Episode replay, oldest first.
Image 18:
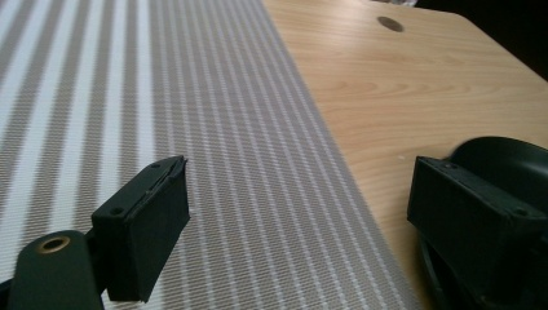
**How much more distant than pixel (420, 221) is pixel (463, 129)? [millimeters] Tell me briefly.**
Relative to pixel (420, 221), pixel (463, 129) is further back by 237 millimeters.

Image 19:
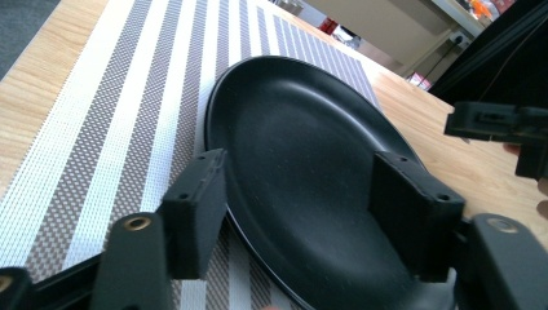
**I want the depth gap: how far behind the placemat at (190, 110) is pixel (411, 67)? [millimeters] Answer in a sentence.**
In this image, pixel (411, 67) is behind the placemat at (190, 110) by roughly 1663 millimeters.

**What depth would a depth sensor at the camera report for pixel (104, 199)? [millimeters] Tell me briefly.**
Looking through the camera, pixel (104, 199) is about 126 millimeters away.

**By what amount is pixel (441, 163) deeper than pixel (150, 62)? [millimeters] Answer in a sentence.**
The additional distance from the camera to pixel (441, 163), beyond pixel (150, 62), is 174 millimeters.

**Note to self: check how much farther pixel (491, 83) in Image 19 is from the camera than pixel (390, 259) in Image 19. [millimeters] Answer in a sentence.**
Depth-wise, pixel (491, 83) in Image 19 exceeds pixel (390, 259) in Image 19 by 1158 millimeters.

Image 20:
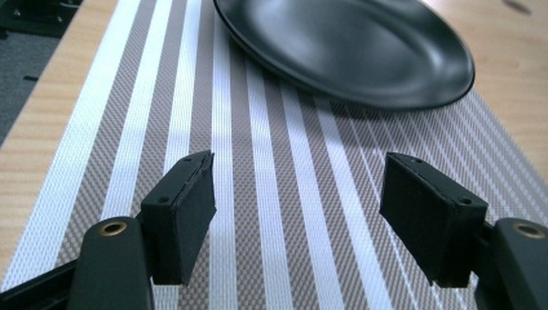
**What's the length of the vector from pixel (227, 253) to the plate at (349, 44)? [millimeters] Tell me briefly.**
From pixel (227, 253) to the plate at (349, 44) it is 201 millimeters.

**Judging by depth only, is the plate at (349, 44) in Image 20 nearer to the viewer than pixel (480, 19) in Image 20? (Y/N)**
Y

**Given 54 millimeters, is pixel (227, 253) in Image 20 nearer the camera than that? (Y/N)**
N

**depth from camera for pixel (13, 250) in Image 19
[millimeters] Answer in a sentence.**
The distance from the camera to pixel (13, 250) in Image 19 is 101 millimeters.

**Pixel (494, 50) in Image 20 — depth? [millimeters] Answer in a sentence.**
Pixel (494, 50) in Image 20 appears at a camera distance of 315 millimeters.

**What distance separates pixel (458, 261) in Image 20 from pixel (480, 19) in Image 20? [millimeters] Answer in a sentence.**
The distance from pixel (458, 261) in Image 20 to pixel (480, 19) in Image 20 is 424 millimeters.

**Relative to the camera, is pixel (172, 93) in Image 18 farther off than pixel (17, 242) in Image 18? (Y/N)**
Y

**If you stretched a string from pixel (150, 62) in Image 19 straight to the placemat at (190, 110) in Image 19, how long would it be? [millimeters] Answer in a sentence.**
A string stretched from pixel (150, 62) in Image 19 to the placemat at (190, 110) in Image 19 would measure 44 millimeters.

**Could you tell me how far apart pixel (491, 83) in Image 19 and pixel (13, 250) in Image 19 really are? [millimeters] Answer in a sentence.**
The distance from pixel (491, 83) in Image 19 to pixel (13, 250) in Image 19 is 1749 millimeters.

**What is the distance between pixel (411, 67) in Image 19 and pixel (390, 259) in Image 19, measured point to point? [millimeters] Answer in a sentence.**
Pixel (411, 67) in Image 19 and pixel (390, 259) in Image 19 sit about 1955 millimeters from each other.

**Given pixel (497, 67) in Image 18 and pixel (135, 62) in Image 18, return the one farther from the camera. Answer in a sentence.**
Between pixel (497, 67) in Image 18 and pixel (135, 62) in Image 18, the greater distance from the camera belongs to pixel (497, 67) in Image 18.

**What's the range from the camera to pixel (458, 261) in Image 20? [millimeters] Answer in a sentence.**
The photo places pixel (458, 261) in Image 20 at a depth of 69 millimeters.

